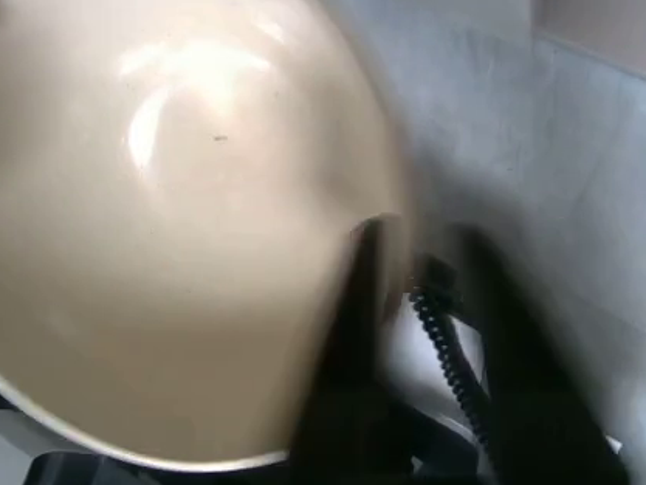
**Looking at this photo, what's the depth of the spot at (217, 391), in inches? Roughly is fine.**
6 in

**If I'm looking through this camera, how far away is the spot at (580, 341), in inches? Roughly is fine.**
24 in

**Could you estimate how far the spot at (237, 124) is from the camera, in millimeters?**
163 mm

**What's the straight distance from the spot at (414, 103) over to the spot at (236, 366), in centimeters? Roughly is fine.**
58 cm

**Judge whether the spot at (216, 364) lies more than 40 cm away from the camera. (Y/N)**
N

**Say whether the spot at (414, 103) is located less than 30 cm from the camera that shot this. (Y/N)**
N

